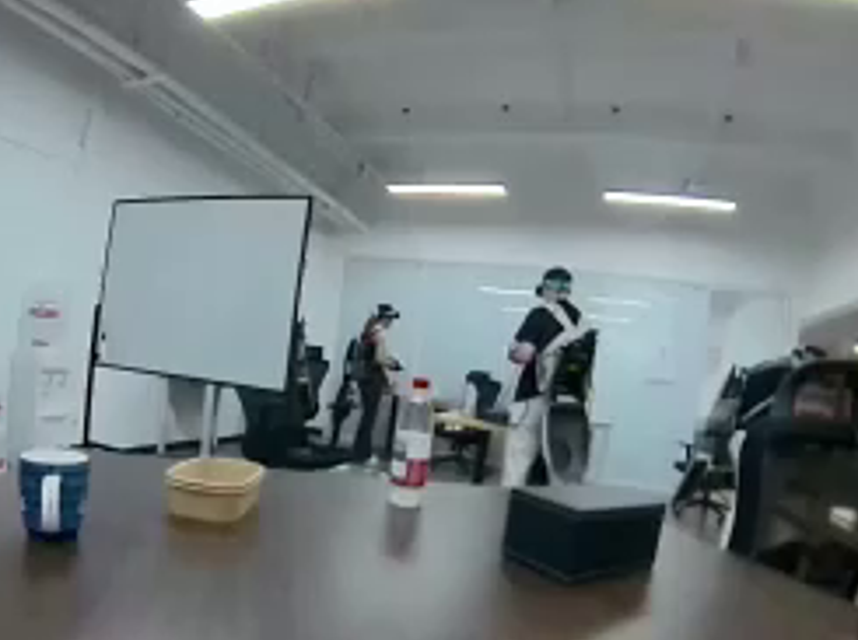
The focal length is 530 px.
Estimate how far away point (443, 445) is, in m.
5.352
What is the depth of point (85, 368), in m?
3.689
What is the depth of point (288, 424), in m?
2.939
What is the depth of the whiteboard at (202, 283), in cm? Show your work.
Physical span ≈ 91.7 cm
Edges: (191, 376), (213, 199)
Span in pixels = sqrt((213 - 191)^2 + (376 - 199)^2) = 178 px
Depth = focal length * physical span / span in pixels = 530 * 91.7 / 178 = 273.0 cm
